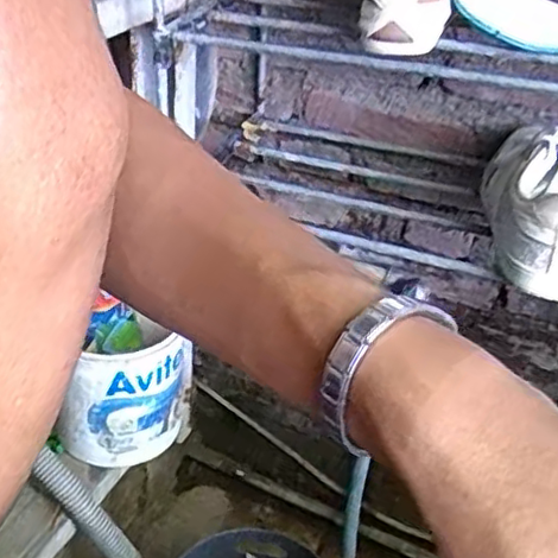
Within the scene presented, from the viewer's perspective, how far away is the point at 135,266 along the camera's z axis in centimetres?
28.0

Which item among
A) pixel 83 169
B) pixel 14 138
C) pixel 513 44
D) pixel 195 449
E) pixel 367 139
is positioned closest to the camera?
pixel 14 138

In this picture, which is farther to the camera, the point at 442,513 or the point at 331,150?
the point at 331,150

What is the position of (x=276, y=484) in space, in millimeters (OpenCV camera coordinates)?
(-8, 362, 1259)

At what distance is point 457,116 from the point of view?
2.846ft

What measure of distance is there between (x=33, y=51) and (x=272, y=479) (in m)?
1.180

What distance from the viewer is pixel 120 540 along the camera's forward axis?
86.9cm

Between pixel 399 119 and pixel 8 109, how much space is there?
0.790m

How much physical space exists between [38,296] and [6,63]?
0.212 ft

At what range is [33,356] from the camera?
0.670ft

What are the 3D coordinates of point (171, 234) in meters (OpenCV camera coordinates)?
(-0.041, -0.017, 0.267)

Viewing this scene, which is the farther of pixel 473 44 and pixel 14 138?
pixel 473 44

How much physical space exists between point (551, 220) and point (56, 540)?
0.644 meters

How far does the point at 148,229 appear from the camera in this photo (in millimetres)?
272

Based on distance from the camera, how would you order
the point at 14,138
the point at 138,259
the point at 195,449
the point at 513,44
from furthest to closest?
1. the point at 195,449
2. the point at 513,44
3. the point at 138,259
4. the point at 14,138

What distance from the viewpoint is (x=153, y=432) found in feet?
3.030

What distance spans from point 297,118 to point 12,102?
821 mm

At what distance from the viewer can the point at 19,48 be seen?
0.148 meters

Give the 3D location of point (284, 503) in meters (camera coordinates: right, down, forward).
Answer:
(0.007, 0.396, 1.263)

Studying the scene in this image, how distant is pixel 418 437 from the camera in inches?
7.48

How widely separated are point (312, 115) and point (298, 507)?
68.1cm

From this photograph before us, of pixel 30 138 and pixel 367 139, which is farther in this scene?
pixel 367 139

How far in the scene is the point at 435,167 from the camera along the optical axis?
2.903 feet
